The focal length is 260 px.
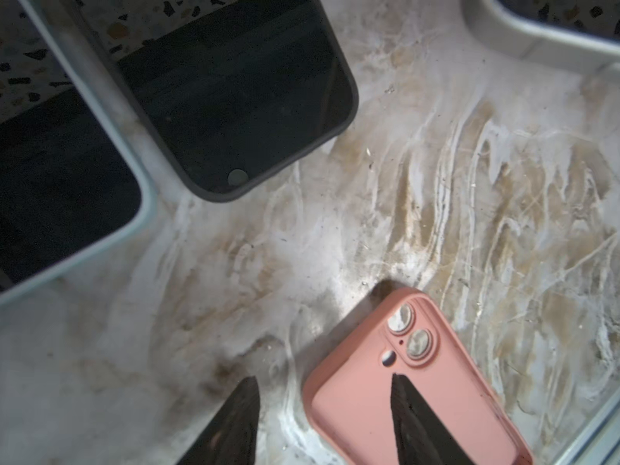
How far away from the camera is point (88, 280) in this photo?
94 millimetres

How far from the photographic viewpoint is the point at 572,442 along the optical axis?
16.5 centimetres

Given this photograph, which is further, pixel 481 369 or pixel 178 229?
pixel 481 369

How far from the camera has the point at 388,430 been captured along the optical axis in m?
0.126

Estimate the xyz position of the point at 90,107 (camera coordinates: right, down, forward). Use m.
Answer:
(-0.064, -0.034, 0.083)

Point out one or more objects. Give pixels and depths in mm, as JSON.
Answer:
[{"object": "case", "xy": [347, 402], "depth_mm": 119}]

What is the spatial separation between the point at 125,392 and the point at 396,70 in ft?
0.537

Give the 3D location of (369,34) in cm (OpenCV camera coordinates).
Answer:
(2.6, -7.9, 11.4)

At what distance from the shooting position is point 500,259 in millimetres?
139

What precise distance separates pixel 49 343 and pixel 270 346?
0.074m

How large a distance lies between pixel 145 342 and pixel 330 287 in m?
0.073

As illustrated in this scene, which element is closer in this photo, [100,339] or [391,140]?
[100,339]

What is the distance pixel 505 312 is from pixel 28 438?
0.708 ft

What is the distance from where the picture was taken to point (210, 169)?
93 millimetres

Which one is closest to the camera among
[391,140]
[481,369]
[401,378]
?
[401,378]

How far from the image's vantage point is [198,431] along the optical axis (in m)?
0.105

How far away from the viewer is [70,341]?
0.307ft

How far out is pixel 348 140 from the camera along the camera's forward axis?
114mm
